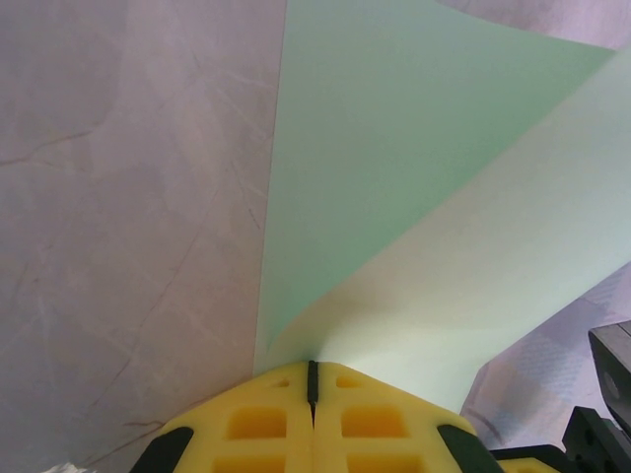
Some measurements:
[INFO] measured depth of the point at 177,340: 0.07 m
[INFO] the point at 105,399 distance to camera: 0.07 m
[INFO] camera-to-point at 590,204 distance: 0.15 m
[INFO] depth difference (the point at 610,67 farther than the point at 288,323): 0.04 m
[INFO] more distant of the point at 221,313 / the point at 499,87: the point at 499,87
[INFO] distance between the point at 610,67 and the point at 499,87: 0.07 m
